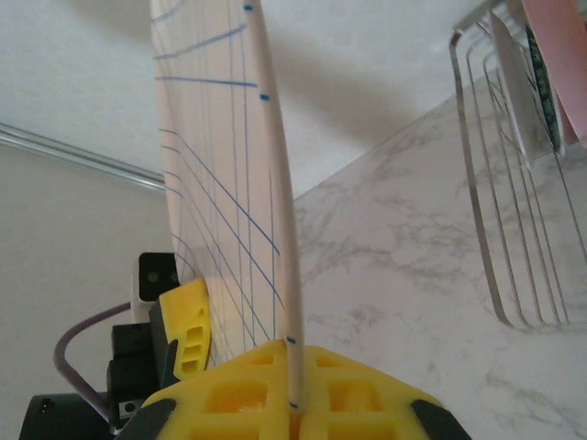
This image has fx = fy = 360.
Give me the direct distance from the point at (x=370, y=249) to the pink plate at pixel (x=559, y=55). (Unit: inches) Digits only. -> 17.5
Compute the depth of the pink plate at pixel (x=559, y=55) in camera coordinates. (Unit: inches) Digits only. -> 11.3
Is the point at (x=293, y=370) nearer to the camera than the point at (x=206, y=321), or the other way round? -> point at (x=293, y=370)
